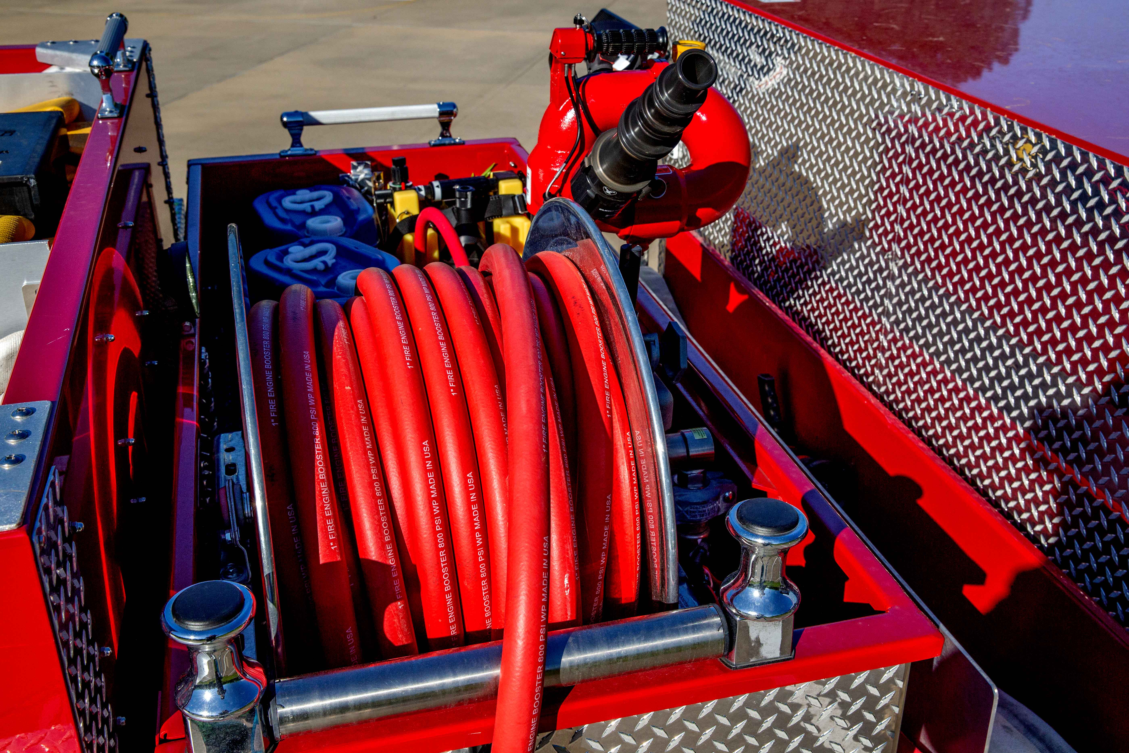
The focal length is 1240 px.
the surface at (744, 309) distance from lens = 2.2 m
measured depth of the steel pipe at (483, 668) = 1.1 m
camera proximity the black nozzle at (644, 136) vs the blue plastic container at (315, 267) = the black nozzle
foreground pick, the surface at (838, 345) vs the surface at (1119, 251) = the surface at (1119, 251)
